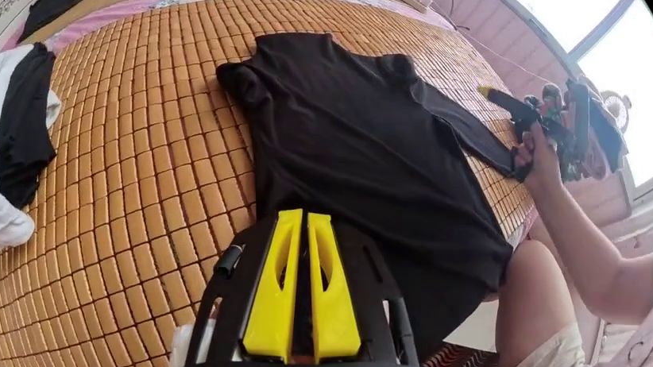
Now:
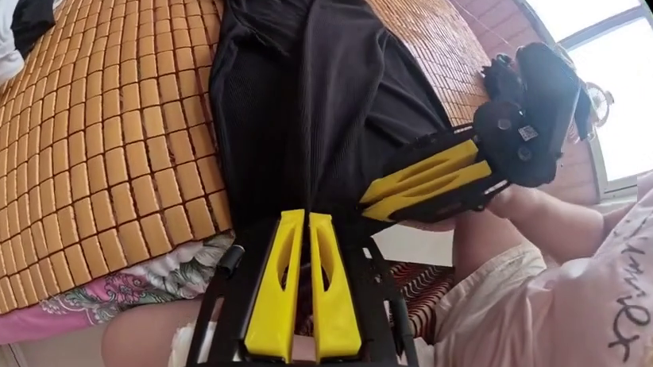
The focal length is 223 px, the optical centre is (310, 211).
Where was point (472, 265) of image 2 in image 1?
[514, 357]
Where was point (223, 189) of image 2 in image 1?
out of view
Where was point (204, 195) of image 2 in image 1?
out of view
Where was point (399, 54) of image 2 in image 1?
[442, 150]
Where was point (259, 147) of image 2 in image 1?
hidden
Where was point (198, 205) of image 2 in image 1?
out of view
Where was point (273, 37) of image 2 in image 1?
[317, 181]
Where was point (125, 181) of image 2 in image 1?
out of view
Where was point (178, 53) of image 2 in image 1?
[215, 227]
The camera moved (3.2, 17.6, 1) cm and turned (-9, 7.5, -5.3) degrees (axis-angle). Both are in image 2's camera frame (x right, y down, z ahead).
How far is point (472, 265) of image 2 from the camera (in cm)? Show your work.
In image 1: (514, 357)
Lens distortion: too large to triangulate
Depth ≈ 35.7 cm
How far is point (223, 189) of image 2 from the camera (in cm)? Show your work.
In image 1: out of view, so can't triangulate
Depth ≈ 22.5 cm
